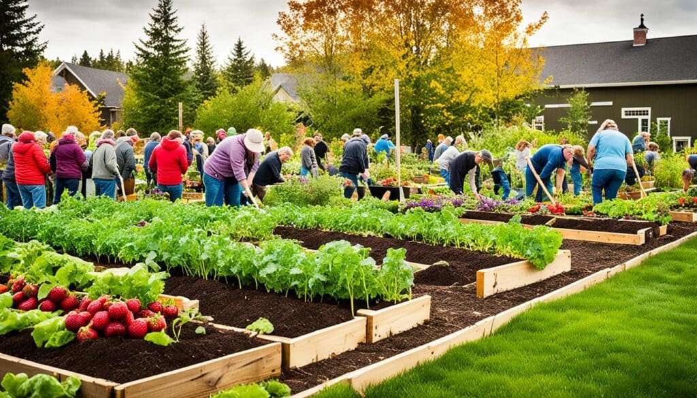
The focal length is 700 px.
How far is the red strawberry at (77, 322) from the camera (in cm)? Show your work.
Edges: (65, 320), (89, 320)
Real size ≈ 15.0 cm
Size in the image = 89 - 65 = 24 px
Depth = focal length · real size / size in the image = 700 · 15.0 / 24 = 437.5 cm
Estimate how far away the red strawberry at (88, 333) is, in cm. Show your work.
Edges: (76, 334), (98, 334)
Real size ≈ 12.7 cm
Size in the image = 98 - 76 = 22 px
Depth = focal length · real size / size in the image = 700 · 12.7 / 22 = 404.1 cm
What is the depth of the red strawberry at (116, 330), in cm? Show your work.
Edges: (104, 331), (126, 329)
Real size ≈ 13.6 cm
Size in the image = √((126 - 104)² + (331 - 329)²) = 22 px
Depth = focal length · real size / size in the image = 700 · 13.6 / 22 = 432.7 cm
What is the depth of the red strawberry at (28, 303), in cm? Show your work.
Edges: (16, 307), (38, 301)
Real size ≈ 15.2 cm
Size in the image = √((38 - 16)² + (307 - 301)²) = 23 px
Depth = focal length · real size / size in the image = 700 · 15.2 / 23 = 462.6 cm
